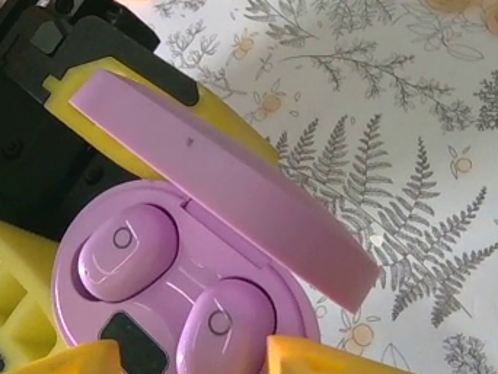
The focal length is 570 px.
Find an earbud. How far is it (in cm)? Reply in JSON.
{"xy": [130, 251], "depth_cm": 10.8}
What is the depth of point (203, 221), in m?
0.11
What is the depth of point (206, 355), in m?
0.10
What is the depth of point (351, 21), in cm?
36.6
